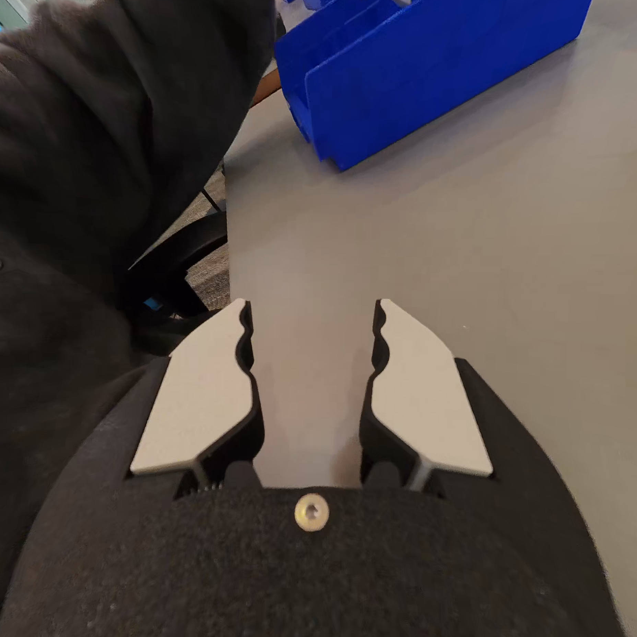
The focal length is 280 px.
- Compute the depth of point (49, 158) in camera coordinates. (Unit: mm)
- approx. 270 millimetres
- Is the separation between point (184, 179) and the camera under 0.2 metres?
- no
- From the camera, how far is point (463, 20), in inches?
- approx. 9.7 inches
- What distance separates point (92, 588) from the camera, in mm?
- approx. 40 millimetres
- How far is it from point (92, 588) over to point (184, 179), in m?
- approx. 0.438 metres
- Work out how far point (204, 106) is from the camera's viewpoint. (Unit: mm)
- approx. 333 millimetres
